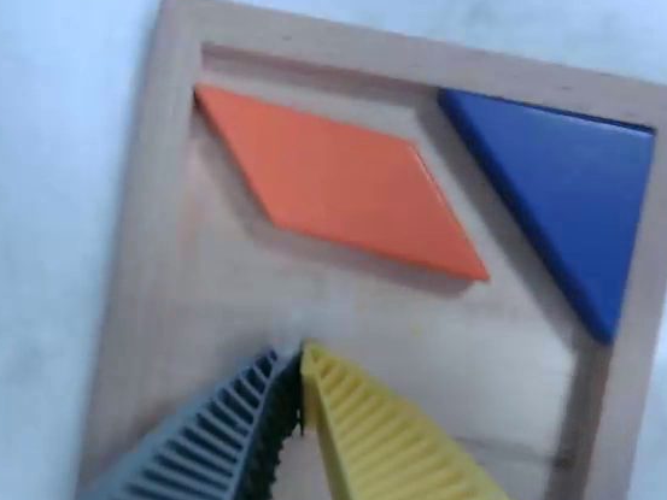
- Tell me how far into the scene point (428,386) sits, measured from the camera.
- That's 128 mm.
- Tell me how far into the scene the square wooden tray seen at (152,212) sits, measured from the camera.
- That's 125 mm.
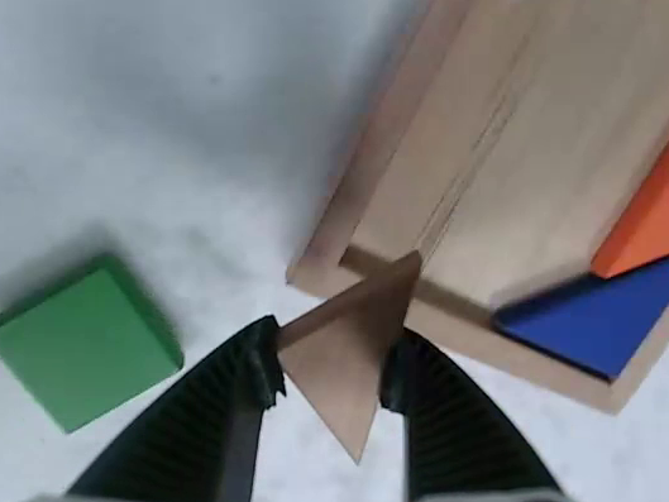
- Tell me how far into the scene the tan triangle seen at (347,359) sits, measured from the camera.
- That's 117 mm.
- Tell me how far into the scene the tray seen at (397,111) sits, measured from the camera.
- That's 141 mm.
